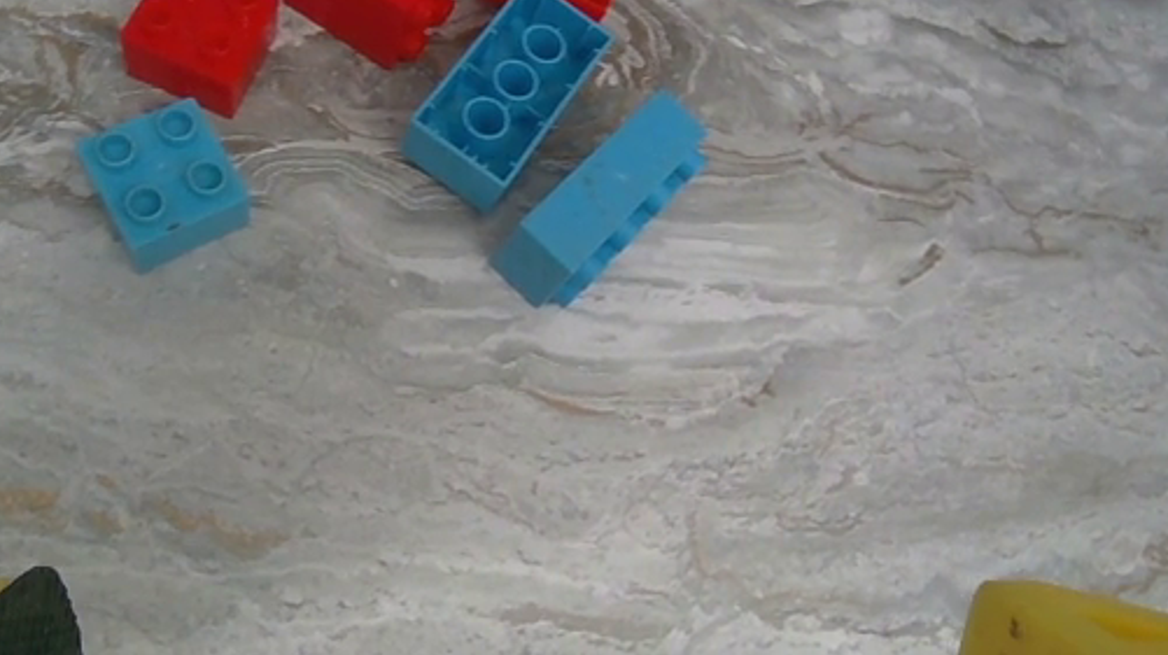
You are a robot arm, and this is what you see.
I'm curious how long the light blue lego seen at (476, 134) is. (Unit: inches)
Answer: 2.6
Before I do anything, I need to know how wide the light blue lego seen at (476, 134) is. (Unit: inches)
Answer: 1.2
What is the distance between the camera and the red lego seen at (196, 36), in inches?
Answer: 9.4
